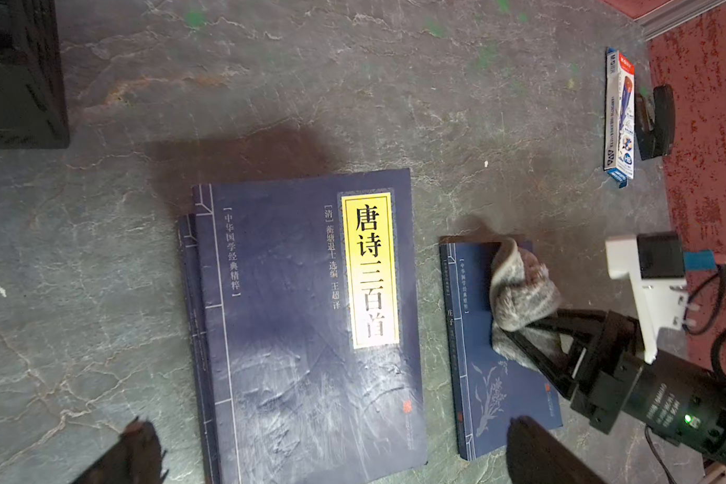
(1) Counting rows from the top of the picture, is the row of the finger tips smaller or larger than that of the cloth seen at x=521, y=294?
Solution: larger
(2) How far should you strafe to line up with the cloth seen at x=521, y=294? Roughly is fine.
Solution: right 17 cm
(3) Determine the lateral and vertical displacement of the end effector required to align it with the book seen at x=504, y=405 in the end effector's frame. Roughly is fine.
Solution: right 17 cm, down 21 cm
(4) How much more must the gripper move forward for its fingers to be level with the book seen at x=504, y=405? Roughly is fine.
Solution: ~18 cm
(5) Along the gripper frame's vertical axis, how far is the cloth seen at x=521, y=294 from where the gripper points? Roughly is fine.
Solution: down 10 cm
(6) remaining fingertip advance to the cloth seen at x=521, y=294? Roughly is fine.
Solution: ~20 cm
